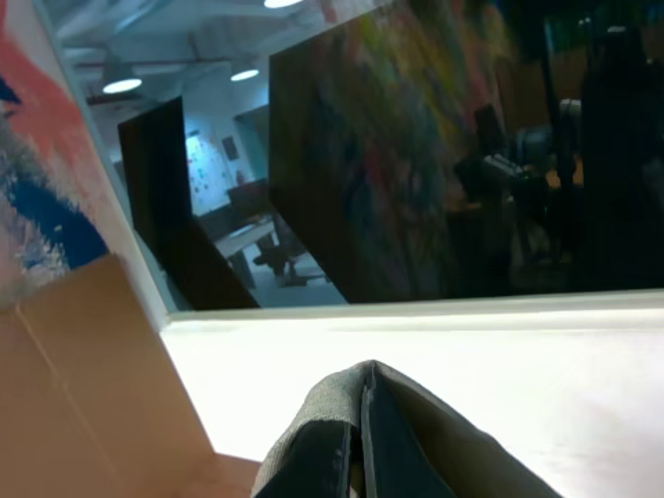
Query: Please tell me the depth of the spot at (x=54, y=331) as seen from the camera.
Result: Looks like 89 centimeters.
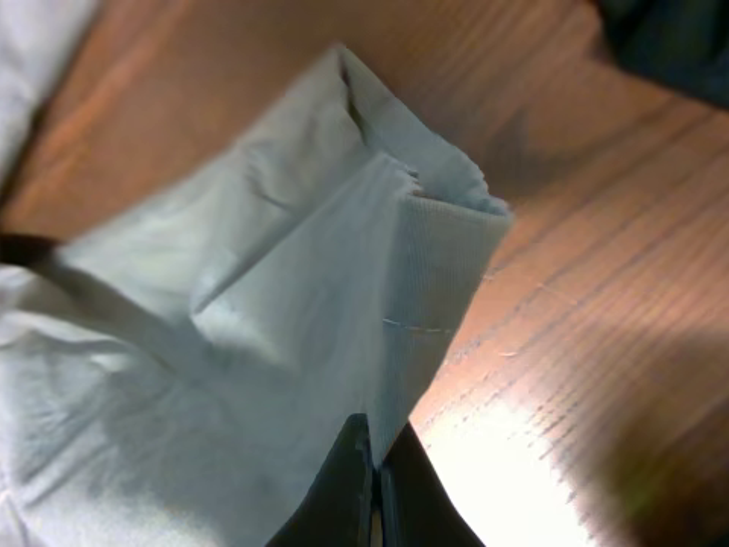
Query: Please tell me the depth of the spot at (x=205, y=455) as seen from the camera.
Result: Looks like 29 centimeters.
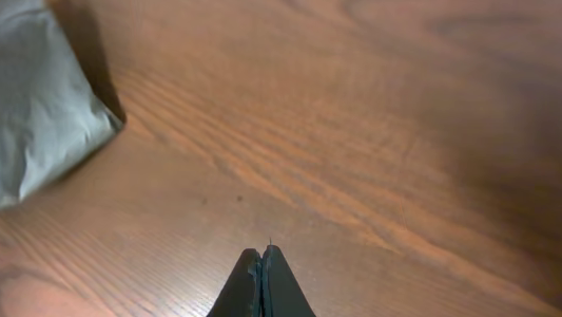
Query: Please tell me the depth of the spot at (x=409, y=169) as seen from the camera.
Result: Looks like 34 centimeters.
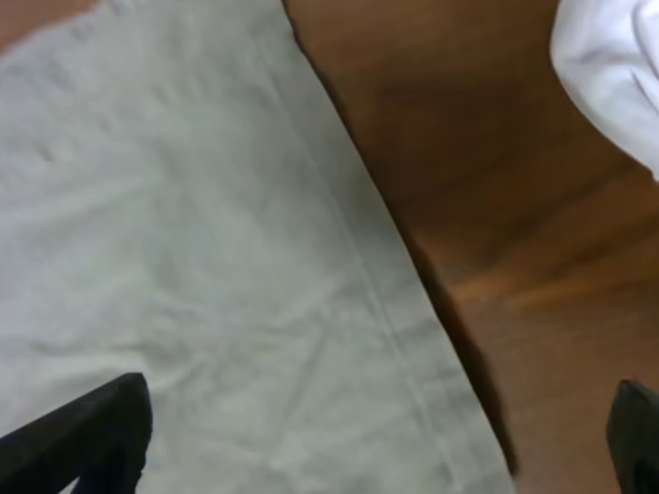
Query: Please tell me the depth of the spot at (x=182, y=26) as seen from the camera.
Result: Looks like 23 centimeters.
